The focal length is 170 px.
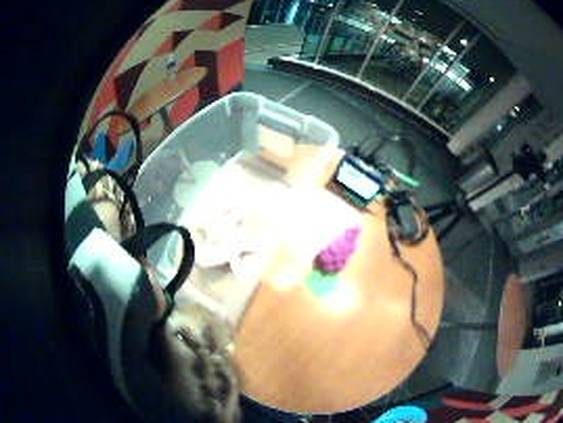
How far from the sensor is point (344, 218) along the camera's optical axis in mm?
415

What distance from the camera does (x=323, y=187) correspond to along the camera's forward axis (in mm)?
457

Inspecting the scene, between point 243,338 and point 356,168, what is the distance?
45.2cm

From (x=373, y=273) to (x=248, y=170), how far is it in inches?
14.95

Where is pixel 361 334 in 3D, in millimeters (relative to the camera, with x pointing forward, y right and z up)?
(290, 154, -279)

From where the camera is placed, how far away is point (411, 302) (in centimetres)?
30.2

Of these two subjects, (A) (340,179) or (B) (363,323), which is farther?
(A) (340,179)

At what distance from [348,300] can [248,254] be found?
0.236 meters

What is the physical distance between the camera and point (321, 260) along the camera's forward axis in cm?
33.0

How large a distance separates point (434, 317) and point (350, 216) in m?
0.385

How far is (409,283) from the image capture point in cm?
32.3

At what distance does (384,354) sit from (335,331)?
0.468ft

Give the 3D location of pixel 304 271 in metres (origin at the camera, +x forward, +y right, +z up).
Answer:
(0.365, 0.046, -0.132)

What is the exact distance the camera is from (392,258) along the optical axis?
14.11 inches

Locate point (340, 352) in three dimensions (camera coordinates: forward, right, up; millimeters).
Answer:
(276, 99, -311)

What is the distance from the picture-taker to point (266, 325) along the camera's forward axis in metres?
0.317

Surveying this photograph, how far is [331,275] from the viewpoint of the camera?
1.167ft

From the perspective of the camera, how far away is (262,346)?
0.296 m

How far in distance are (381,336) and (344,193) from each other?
38.6 cm
